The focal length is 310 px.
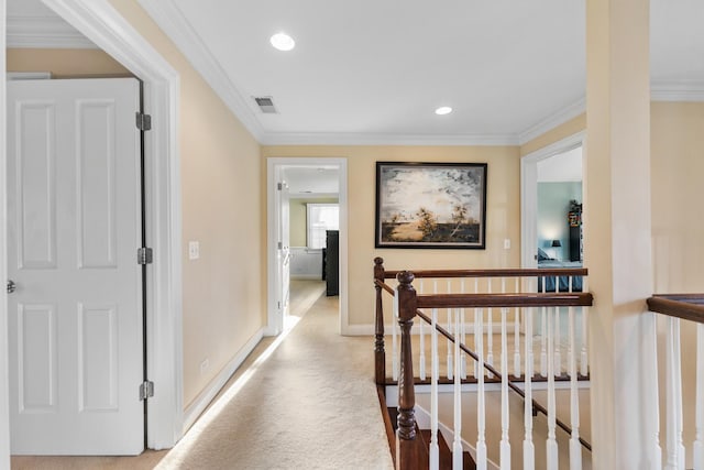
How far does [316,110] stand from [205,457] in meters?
2.77

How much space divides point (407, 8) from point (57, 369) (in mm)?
2659

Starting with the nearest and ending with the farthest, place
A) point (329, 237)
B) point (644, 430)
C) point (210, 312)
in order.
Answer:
1. point (644, 430)
2. point (210, 312)
3. point (329, 237)

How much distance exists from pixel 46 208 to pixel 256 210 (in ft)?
6.57

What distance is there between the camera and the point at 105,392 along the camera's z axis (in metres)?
1.68

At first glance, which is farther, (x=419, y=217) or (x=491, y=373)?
(x=419, y=217)

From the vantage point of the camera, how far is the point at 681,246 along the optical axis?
2.61 metres

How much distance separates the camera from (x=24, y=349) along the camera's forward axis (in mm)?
1639

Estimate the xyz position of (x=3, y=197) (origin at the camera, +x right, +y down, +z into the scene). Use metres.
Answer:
(-1.01, -0.11, 0.91)

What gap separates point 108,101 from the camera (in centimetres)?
167

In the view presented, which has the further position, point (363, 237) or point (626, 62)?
point (363, 237)

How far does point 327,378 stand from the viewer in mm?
2561

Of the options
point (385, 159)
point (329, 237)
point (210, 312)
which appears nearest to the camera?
point (210, 312)

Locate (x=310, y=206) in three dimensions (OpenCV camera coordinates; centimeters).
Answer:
(-110, -76, 841)

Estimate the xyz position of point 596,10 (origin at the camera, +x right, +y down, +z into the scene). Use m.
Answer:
(1.03, -0.94, 1.32)

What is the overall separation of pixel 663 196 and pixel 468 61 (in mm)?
2048

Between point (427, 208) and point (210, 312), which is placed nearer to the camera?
point (210, 312)

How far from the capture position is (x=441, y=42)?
1969 millimetres

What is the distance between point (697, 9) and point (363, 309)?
339 centimetres

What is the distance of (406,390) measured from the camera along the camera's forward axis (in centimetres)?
131

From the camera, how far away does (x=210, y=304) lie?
89.7 inches

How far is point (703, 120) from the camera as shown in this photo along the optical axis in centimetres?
267

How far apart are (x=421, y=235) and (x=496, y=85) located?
5.70 ft
